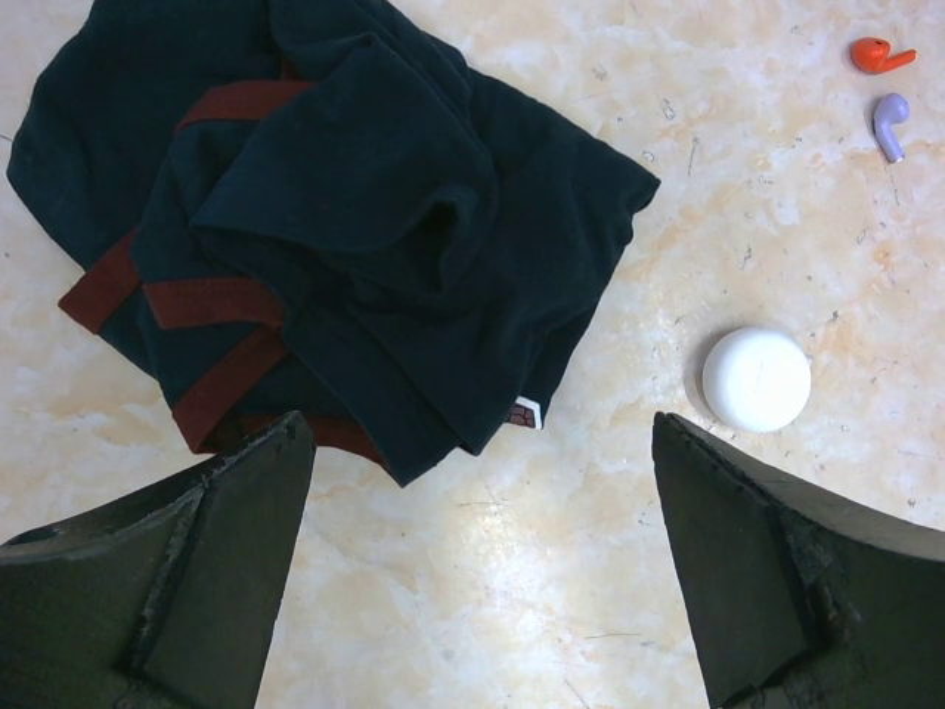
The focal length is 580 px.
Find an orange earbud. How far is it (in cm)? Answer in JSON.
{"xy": [871, 58], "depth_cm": 27.8}
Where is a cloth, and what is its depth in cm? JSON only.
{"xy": [319, 220], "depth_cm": 20.3}
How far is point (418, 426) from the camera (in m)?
0.227
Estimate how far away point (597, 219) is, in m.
0.241
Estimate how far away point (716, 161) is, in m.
0.281
